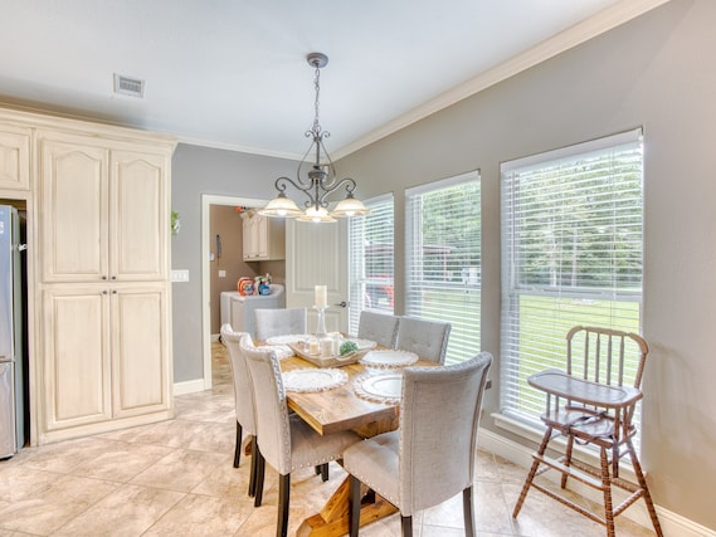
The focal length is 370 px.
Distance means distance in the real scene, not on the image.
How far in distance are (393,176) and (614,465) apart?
2.64 metres

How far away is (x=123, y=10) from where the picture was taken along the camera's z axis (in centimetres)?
194

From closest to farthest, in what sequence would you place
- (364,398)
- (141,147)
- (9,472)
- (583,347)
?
(364,398)
(583,347)
(9,472)
(141,147)

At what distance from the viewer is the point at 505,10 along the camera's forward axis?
1893 mm

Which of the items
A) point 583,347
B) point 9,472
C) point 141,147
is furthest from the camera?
point 141,147

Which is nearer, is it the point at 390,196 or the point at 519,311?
the point at 519,311

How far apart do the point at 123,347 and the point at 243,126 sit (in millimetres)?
2189

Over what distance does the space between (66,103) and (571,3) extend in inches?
141

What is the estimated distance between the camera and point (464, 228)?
110 inches

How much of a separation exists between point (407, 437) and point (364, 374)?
25.2 inches

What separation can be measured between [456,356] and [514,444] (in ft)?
2.35

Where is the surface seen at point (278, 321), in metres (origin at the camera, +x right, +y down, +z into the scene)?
(-0.65, 0.43, 3.09)

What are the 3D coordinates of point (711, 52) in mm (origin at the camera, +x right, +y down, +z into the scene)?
(1550, -948, 1584)

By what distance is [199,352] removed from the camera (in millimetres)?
3952

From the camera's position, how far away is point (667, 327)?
1722mm

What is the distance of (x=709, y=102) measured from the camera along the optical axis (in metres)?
1.59

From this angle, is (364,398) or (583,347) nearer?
(364,398)

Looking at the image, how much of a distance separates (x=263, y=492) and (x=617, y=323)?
217cm

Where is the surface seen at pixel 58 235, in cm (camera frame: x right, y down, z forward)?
(-221, -24, 284)

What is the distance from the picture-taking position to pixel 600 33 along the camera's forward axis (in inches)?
76.8

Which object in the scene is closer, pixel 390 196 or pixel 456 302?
pixel 456 302

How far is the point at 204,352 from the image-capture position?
156 inches

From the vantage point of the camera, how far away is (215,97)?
9.65 feet
